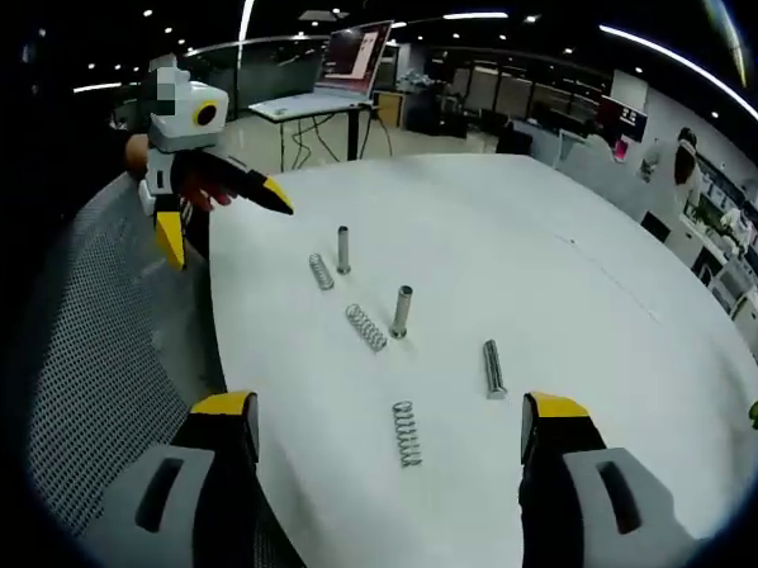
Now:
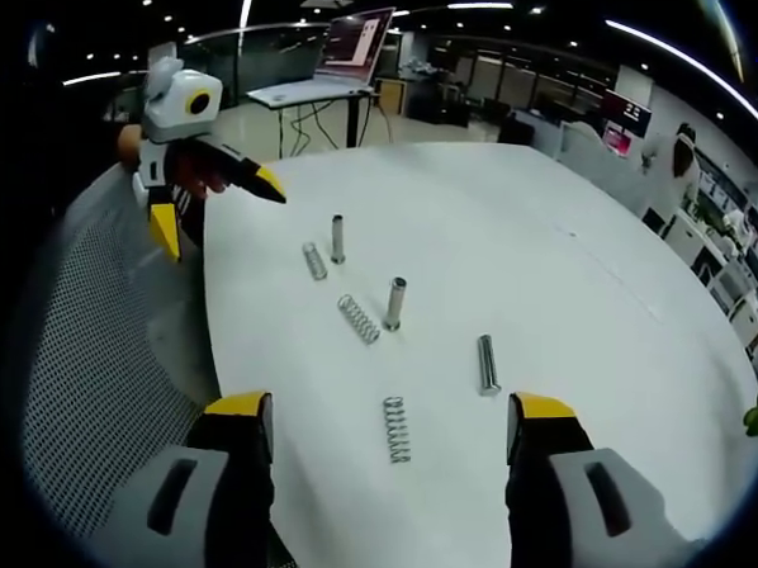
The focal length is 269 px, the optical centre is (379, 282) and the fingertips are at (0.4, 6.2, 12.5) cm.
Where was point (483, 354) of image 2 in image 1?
[488, 358]
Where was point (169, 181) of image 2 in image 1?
[175, 191]
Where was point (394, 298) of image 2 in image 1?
[401, 306]
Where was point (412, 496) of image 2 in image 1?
[421, 501]
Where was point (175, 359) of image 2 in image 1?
[181, 368]
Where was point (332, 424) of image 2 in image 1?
[341, 430]
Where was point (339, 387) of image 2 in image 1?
[347, 394]
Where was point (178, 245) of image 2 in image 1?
[183, 253]
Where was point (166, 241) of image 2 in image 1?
[172, 250]
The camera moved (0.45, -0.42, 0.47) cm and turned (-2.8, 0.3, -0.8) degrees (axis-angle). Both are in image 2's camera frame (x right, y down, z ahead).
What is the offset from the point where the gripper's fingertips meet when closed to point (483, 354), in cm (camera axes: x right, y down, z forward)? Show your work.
In image 1: (488, 358)
Lens distortion: small
Without the rotation = (488, 358) rotated by (2.8, -0.3, 0.8) degrees = (484, 345)
Disparity in y = 345 - 354 = -9 px, too small to triangulate
Depth ~ 22.8 cm
Right of the camera ~ 9.5 cm
Down from the camera ~ 6.6 cm
From the fingertips = (right, down, depth) - fingertips = (9.5, 6.6, 22.8) - (0.4, 6.2, 12.5) = (9.1, 0.4, 10.3) cm
If I closed now, would that point be between the fingertips? no
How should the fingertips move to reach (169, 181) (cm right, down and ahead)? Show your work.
In image 1: (175, 191)
Lens distortion: too large to triangulate
Depth ~ 17.9 cm
Right of the camera ~ -19.5 cm
Down from the camera ~ -9.3 cm
From the fingertips = (right, down, depth) - fingertips = (-19.5, -9.3, 17.9) - (0.4, 6.2, 12.5) = (-19.9, -15.5, 5.4) cm
If I closed now, would that point be between the fingertips? no
